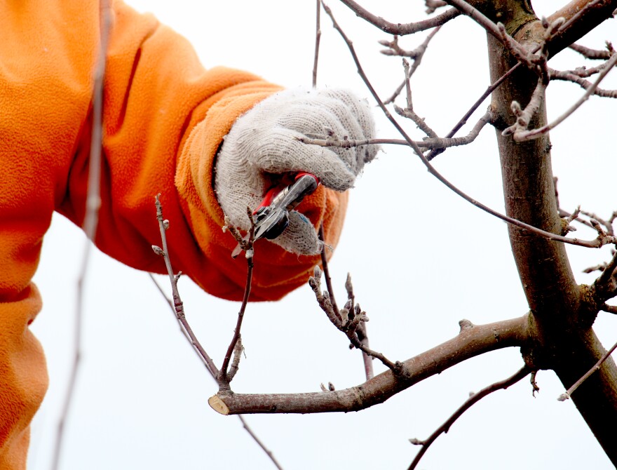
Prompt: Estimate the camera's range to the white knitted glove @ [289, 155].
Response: 79.6 cm

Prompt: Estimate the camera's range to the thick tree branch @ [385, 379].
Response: 72.5 cm

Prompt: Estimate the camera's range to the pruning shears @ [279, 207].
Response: 75.0 cm

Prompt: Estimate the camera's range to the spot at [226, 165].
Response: 84.7 cm

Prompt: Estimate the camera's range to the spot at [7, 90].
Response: 86.6 cm

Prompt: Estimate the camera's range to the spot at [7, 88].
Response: 86.6 cm

